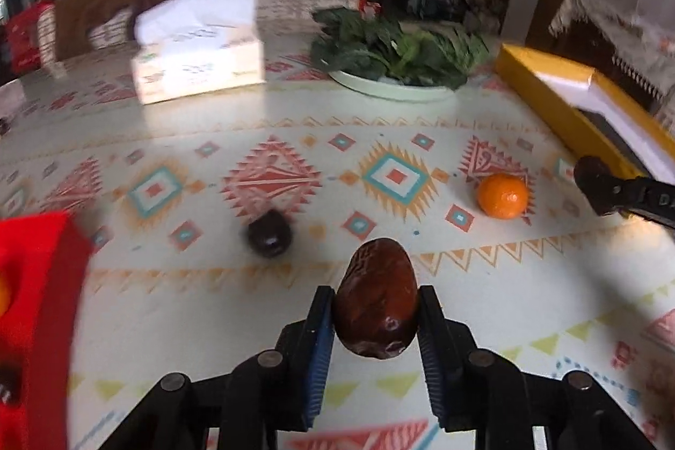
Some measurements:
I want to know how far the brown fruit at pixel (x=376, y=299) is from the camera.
10.1 cm
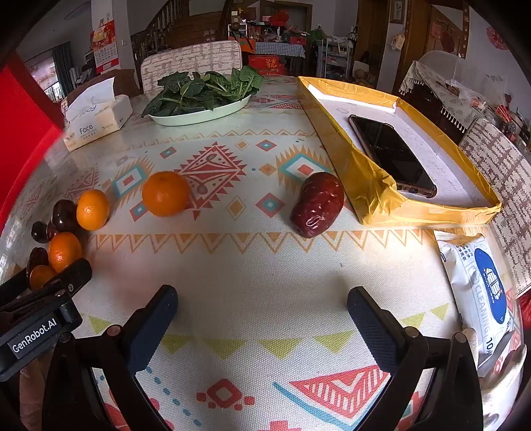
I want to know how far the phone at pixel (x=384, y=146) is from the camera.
19.6 cm
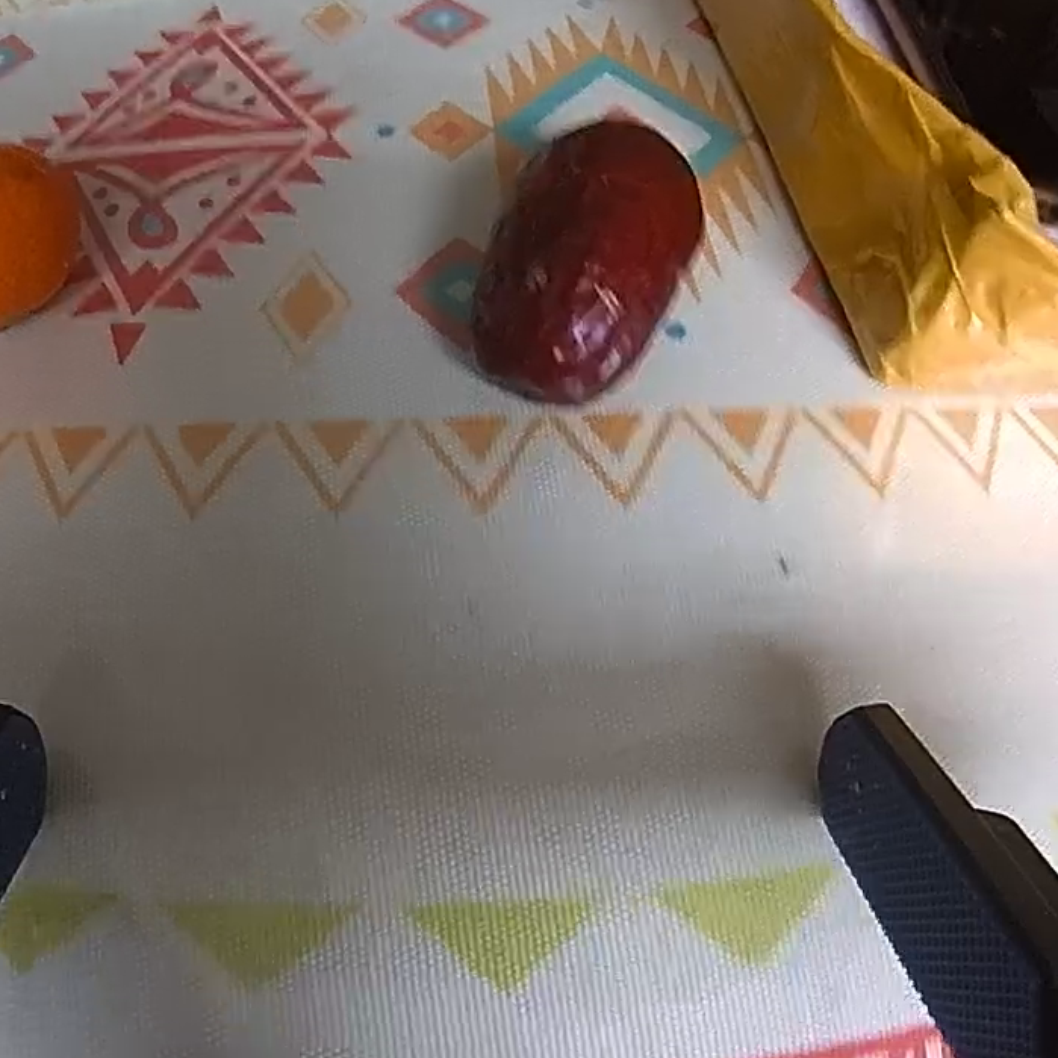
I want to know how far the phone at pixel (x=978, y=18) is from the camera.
19.2 cm
